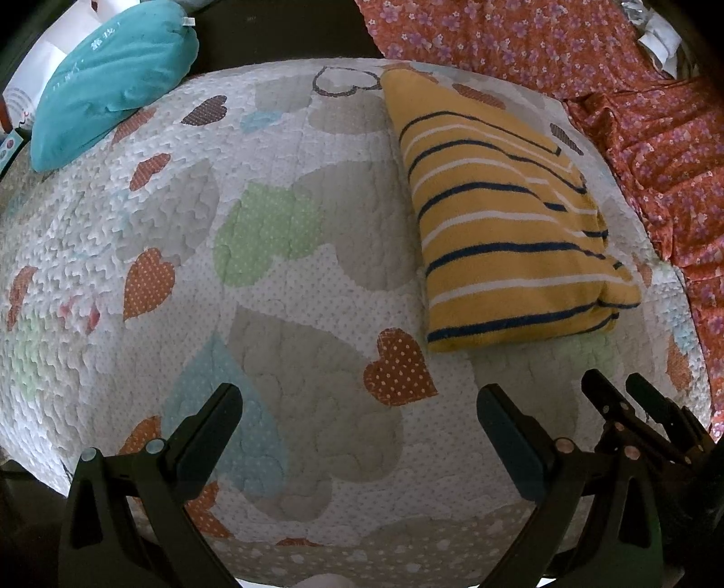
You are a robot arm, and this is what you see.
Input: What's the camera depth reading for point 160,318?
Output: Roughly 6.4 inches.
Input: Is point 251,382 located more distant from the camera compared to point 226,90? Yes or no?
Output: No.
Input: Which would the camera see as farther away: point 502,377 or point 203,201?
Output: Point 203,201.
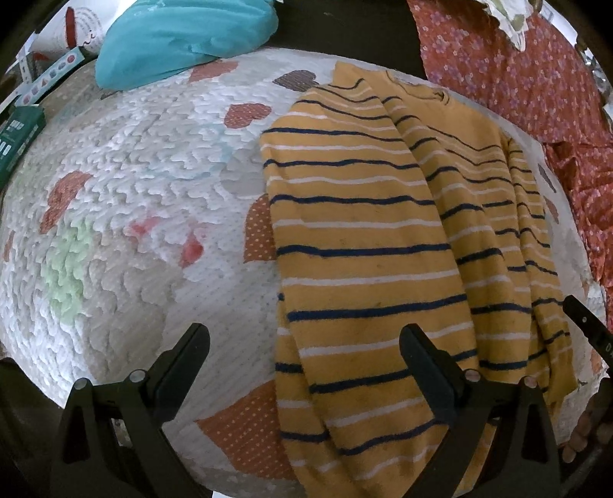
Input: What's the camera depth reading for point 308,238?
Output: Roughly 6.5 inches.
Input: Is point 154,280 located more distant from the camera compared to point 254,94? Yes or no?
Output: No.
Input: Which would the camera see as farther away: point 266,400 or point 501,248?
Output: Point 501,248.
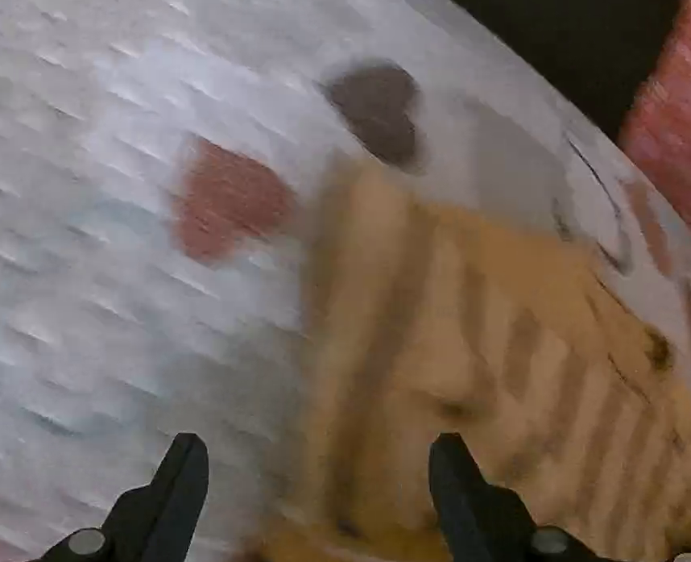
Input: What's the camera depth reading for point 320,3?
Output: Roughly 12.2 inches.
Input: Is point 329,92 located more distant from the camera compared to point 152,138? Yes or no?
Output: Yes.
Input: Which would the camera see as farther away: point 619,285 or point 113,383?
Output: Point 619,285.
